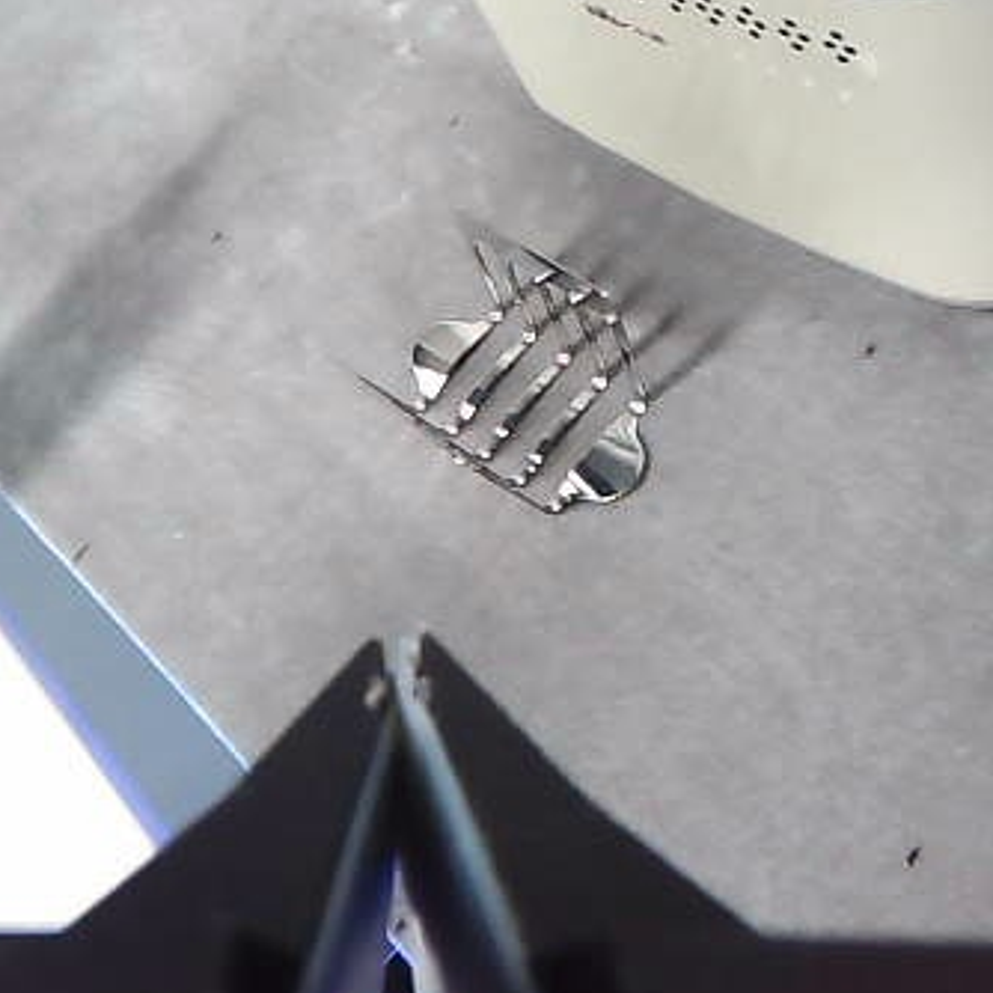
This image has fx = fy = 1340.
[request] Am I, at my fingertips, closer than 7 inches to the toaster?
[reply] No.
